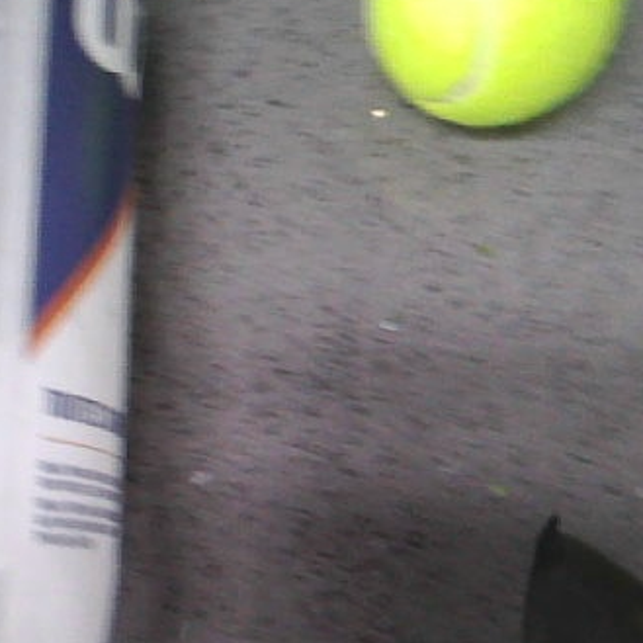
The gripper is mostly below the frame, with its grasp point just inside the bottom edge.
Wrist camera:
State the lateral offset of the tennis ball @ [491, 4] with respect to the gripper tips. No need to be exact. Answer: 7 cm to the right
How far forward must the end effector still travel before its fingertips draw level with the tennis ball @ [491, 4]? No need to be exact. Answer: 16 cm
